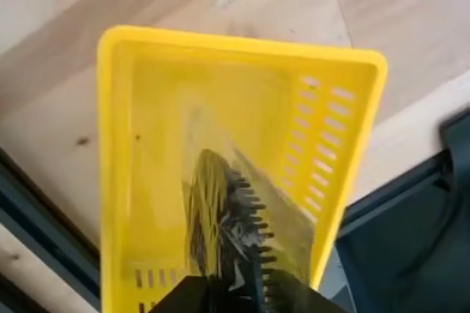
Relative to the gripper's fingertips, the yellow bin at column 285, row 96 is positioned 3.8 cm to the right, 4.4 cm up and 13.1 cm forward.
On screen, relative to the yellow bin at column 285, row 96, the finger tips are lower.
